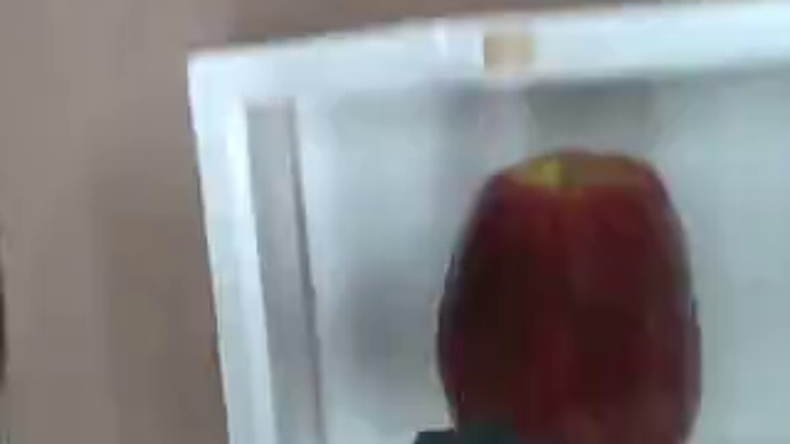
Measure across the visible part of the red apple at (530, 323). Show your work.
Physical size ≈ 6.1 cm
Endpoints: (440, 323), (697, 323)
Size in pixels = 697 − 440 = 257 px
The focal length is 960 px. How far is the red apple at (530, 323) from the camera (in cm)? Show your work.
Depth = focal length × physical size ÷ size in pixels = 960 × 6.1 ÷ 257 = 22.8 cm
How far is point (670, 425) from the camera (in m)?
0.227
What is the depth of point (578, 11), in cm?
28.2
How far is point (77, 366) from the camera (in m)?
0.294
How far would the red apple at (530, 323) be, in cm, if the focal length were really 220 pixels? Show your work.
Depth = focal length × physical size ÷ size in pixels = 220 × 6.1 ÷ 257 = 5.2 cm
